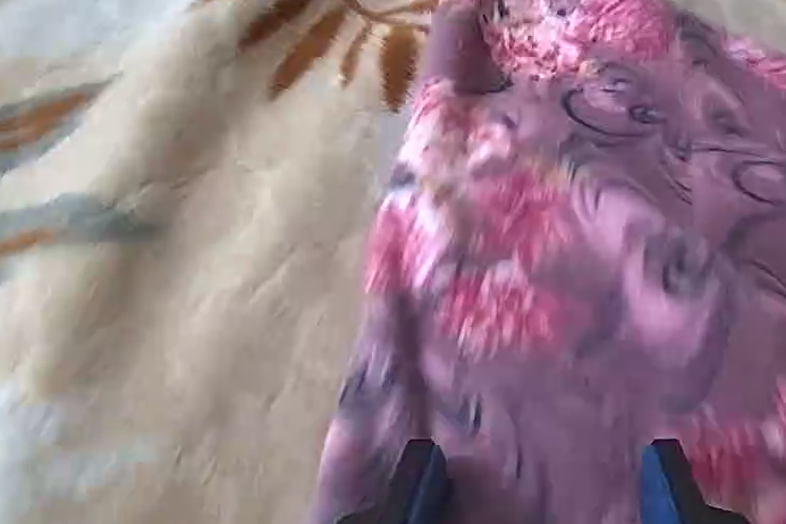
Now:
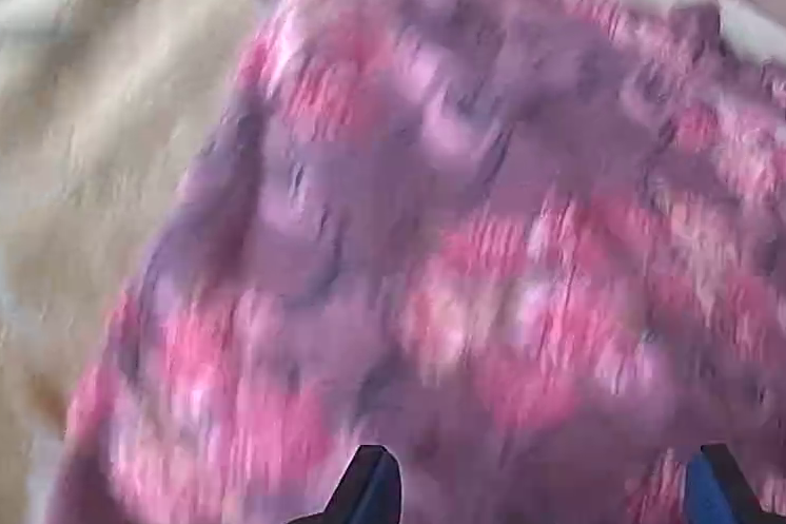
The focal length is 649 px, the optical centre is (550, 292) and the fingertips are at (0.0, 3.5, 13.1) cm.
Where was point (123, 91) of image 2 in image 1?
[225, 279]
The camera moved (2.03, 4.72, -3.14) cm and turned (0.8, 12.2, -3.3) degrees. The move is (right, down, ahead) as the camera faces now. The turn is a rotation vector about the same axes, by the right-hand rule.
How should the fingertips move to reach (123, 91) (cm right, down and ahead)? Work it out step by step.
In image 1: (225, 279)
Lens distortion: too large to triangulate
Estimated depth ≈ 13.8 cm
Right of the camera ≈ -11.2 cm
Down from the camera ≈ -5.3 cm
Offset = (right, down, depth) − fingertips = (-11.2, -5.3, 13.8) − (0.0, 3.5, 13.1) = (-11.2, -8.8, 0.7) cm
Between the fingers? no
